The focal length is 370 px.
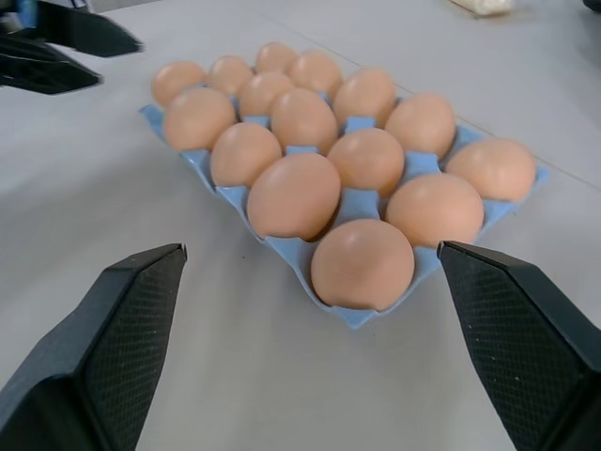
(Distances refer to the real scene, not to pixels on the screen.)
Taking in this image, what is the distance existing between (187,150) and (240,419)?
0.156 meters

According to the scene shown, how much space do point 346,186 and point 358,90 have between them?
0.089 m

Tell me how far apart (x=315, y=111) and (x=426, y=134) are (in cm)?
6.8

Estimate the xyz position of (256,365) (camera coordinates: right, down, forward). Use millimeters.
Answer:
(-17, 62, 164)

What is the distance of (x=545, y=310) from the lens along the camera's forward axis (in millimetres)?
64

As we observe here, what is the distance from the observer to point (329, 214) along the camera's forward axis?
0.181 meters

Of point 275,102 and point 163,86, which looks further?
point 163,86

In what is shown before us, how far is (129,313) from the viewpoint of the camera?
0.222 ft

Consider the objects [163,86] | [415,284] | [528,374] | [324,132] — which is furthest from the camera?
[163,86]

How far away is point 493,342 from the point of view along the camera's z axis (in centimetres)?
7.7

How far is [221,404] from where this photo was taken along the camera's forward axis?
0.505 ft

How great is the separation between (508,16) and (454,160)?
0.355m

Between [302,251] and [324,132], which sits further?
[324,132]

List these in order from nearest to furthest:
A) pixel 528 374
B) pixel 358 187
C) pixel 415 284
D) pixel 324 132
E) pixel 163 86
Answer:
1. pixel 528 374
2. pixel 415 284
3. pixel 358 187
4. pixel 324 132
5. pixel 163 86

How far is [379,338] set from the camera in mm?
169

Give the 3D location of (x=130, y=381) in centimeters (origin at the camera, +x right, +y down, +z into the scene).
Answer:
(-3.0, 2.9, 6.8)

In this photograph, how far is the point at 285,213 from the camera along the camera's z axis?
174mm

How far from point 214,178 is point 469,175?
5.39 inches

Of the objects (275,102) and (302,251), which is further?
(275,102)

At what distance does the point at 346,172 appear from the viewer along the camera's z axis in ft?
0.633

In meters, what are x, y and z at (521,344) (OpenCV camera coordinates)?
(0.042, 0.022, 0.068)

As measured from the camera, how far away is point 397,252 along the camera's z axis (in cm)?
14.8

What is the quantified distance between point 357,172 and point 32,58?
172mm
